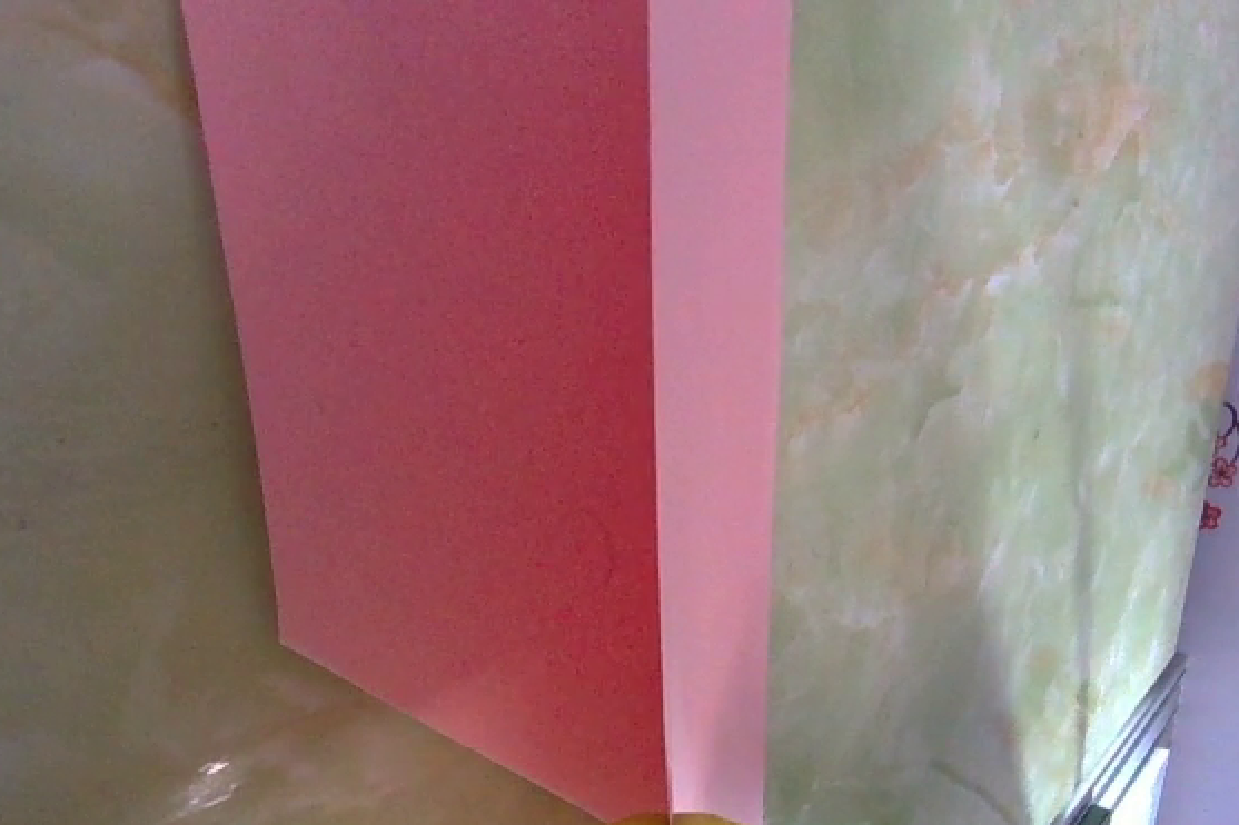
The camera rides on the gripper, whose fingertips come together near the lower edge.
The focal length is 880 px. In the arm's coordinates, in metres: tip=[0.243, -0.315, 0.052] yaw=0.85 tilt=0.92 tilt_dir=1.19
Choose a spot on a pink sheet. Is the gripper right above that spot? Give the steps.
Pink sheet: at (434, 172)
Spot straight below the gripper: (446, 702)
Error right in the image ≈ -0.019 m
Error up in the image ≈ 0.063 m
Image right, in the arm's axes = (cos(yaw), sin(yaw)) = (cos(0.85), sin(0.85)) = (0.660, 0.751)
Image up, in the arm's axes = (-sin(yaw), cos(yaw)) = (-0.751, 0.660)
Move = error right × image right + error up × image up = -0.019 × (0.660, 0.751) + 0.063 × (-0.751, 0.660) = (-0.060, 0.027) m
New position = tip + move = (0.243, -0.315) + (-0.060, 0.027) = (0.183, -0.288) m
Length of the move = √((-0.060)² + 0.027²) = 0.066 m
Lined up (within 0.02 m)? 0.066 ≥ 0.02, so no
